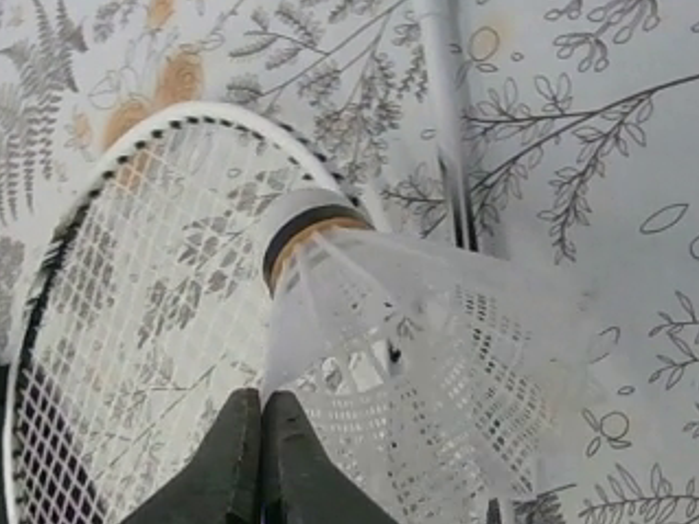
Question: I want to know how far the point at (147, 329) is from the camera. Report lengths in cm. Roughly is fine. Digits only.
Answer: 34

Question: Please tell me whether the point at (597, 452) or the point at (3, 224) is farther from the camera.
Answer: point at (3, 224)

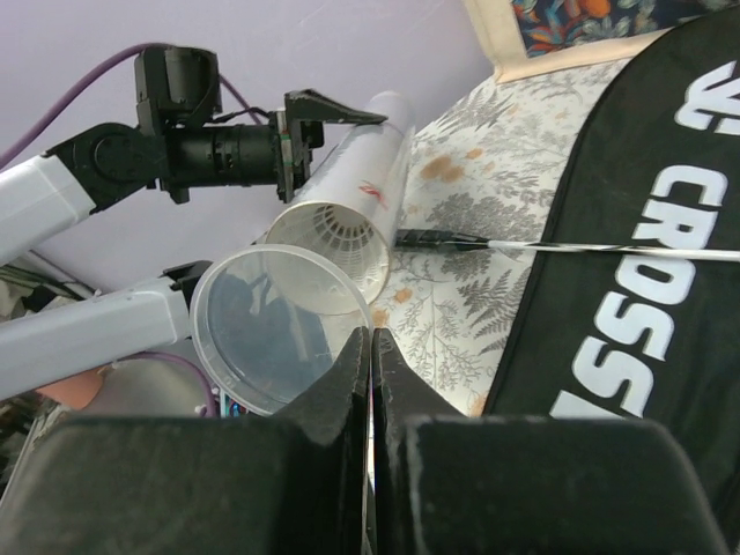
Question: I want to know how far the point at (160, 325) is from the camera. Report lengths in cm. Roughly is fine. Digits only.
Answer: 41

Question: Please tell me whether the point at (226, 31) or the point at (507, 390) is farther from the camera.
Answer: point at (226, 31)

